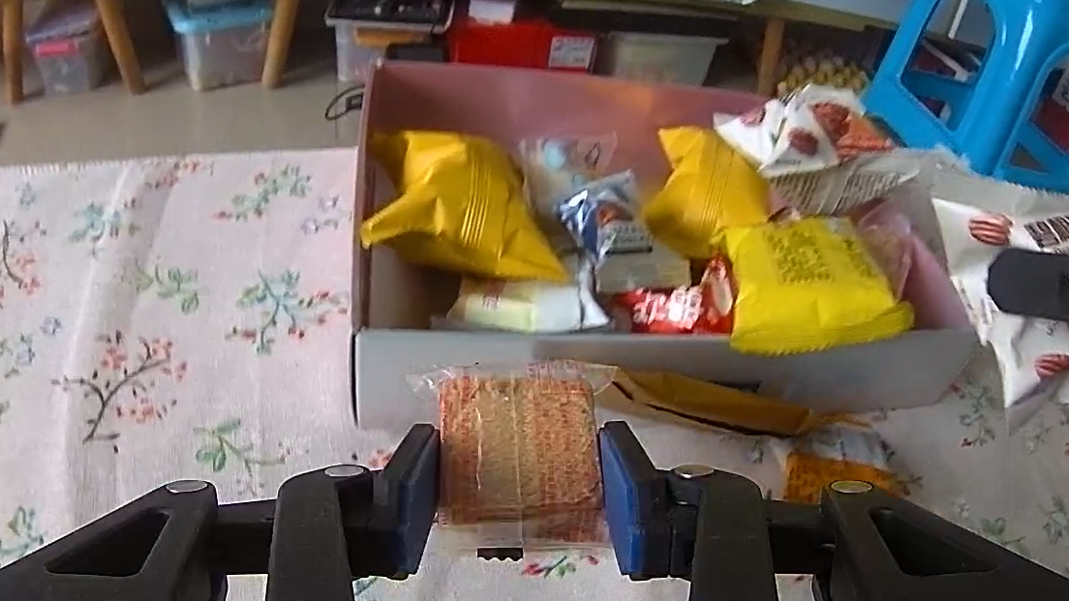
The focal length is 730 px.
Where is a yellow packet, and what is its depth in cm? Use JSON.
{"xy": [462, 215], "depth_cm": 25.4}
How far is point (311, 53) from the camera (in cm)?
109.1
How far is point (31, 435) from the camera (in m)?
0.211
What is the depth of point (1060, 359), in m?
0.163
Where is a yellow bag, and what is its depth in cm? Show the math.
Pixel: (715, 189)
Edges: (664, 187), (769, 206)
Size in the image = √((769 − 664)² + (206 − 187)²) = 107 px
Physical size ≈ 4.8 cm
Distance = focal length × physical size ÷ size in the image = 730 × 4.8 ÷ 107 = 32.7 cm
